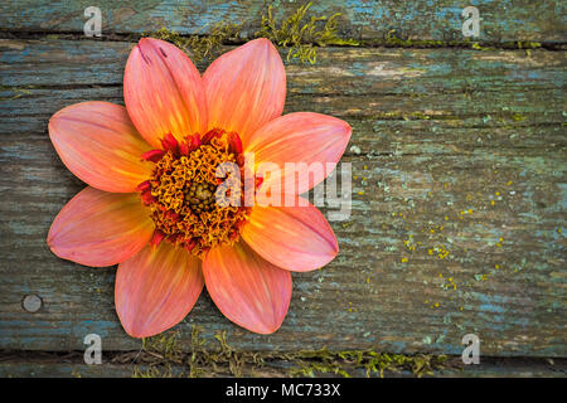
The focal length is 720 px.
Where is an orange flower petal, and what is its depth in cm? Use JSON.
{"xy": [163, 92], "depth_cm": 23.4}
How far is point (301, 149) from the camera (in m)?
0.237
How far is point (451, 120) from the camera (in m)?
0.260
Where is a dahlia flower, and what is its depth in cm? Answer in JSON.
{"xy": [183, 188], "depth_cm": 23.1}
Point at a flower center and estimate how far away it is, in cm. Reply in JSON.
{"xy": [194, 192], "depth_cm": 23.1}
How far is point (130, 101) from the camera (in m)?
0.233
